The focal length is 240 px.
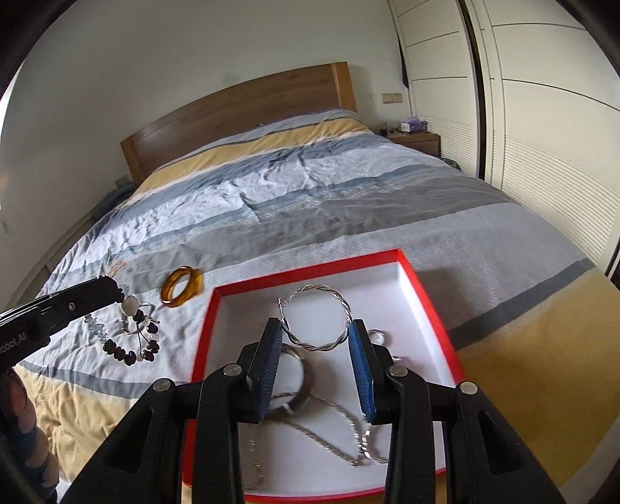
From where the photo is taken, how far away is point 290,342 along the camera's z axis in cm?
22.0

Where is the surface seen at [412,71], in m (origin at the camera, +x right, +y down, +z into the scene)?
(0.735, -1.449, 1.252)

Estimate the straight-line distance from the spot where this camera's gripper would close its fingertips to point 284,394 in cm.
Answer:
9.2

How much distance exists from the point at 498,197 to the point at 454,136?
1.189 metres

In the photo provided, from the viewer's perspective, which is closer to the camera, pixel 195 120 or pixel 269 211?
pixel 269 211

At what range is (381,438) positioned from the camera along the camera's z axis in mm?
136

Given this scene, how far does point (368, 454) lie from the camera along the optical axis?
0.128 m

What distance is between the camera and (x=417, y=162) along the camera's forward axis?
55.9 cm

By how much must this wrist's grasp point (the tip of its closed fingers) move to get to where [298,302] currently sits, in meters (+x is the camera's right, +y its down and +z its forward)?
(-0.019, 0.005, 0.124)

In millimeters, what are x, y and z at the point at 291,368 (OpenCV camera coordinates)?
(-21, 92, 198)

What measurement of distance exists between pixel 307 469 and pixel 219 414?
0.426 ft

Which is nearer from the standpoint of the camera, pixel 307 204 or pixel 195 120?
pixel 307 204

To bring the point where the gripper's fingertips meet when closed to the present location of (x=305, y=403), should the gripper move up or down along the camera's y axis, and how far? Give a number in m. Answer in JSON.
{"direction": "down", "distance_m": 0.076}

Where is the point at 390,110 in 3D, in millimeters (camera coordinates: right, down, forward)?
(592, -1206, 1531)

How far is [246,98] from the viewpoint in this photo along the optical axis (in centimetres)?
132.4

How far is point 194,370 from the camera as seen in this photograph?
0.172m

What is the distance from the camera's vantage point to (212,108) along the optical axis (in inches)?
52.01

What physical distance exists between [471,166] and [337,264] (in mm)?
1404

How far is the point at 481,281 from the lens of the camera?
216 mm

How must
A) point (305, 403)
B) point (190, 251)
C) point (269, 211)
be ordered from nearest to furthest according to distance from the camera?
point (305, 403) < point (190, 251) < point (269, 211)

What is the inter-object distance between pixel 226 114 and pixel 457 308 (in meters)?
1.775

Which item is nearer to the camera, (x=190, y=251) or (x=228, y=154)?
(x=190, y=251)

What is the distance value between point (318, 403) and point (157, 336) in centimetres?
23.1

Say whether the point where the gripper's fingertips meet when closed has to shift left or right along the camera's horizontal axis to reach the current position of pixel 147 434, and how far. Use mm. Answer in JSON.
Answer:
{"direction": "left", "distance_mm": 50}

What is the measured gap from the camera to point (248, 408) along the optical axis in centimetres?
6.3

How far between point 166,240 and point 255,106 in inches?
53.49

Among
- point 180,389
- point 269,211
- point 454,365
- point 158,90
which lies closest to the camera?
point 180,389
